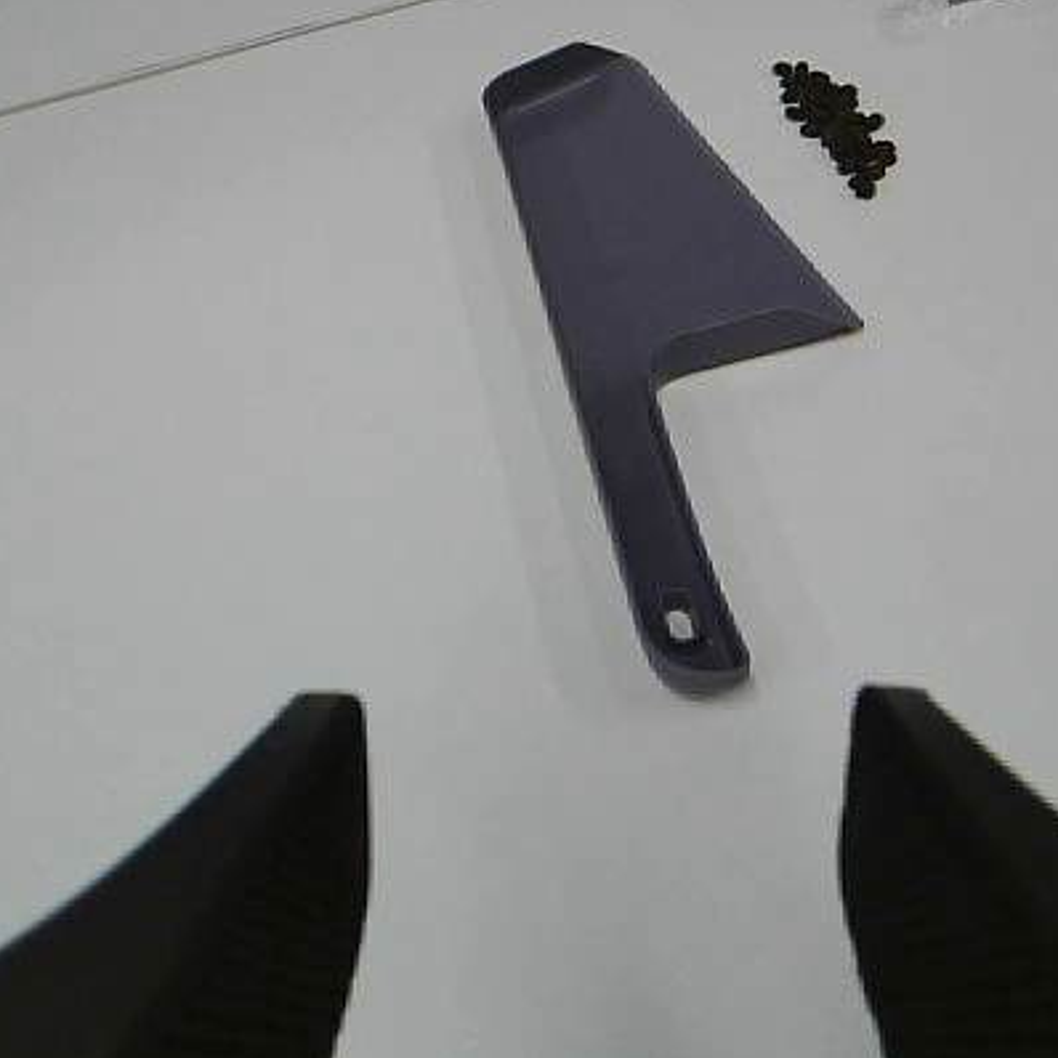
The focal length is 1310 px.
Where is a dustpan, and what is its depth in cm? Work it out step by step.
Location: (649, 299)
Endpoints: (569, 390), (850, 308)
Apparent span = √((850 - 569)² + (390 - 308)²) = 293 px
True span ≈ 11.5 cm
Depth = focal length × true span / apparent span = 1310 × 11.5 / 293 = 51.4 cm
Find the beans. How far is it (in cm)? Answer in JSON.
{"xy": [841, 123], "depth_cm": 59.1}
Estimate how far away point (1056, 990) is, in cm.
7.4
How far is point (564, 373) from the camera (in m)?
0.512
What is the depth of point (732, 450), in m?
0.478
